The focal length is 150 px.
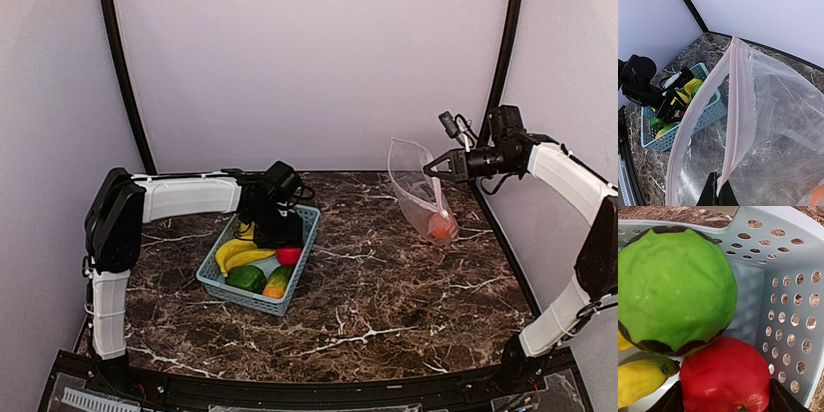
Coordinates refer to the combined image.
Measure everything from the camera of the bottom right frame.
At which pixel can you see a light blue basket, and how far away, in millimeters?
(791,304), 101 millimeters

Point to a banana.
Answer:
[623, 386]

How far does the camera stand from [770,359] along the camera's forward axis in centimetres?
11.6

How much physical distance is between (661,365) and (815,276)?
0.116m

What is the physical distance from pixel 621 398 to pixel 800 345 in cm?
12.3

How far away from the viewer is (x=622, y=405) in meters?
0.067

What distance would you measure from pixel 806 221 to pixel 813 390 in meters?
0.099

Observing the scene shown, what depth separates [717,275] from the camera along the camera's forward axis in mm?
63

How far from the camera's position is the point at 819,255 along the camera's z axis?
0.072 meters

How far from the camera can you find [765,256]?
109 mm

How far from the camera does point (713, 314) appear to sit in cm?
6.5

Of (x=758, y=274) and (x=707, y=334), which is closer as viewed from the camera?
(x=707, y=334)

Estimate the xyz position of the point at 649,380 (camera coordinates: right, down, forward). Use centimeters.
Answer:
(-4.5, 4.4, 7.7)

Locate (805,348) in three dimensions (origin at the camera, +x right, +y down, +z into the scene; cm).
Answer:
(5.4, 2.5, 8.2)

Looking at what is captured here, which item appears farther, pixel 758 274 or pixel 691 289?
pixel 758 274

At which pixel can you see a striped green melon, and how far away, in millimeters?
[671,287], 54 millimeters

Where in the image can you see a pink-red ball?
(724, 377)

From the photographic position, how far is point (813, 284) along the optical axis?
0.266ft

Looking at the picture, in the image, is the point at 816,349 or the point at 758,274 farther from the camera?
the point at 758,274

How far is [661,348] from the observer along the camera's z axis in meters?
0.062

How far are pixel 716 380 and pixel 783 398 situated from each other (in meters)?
0.039
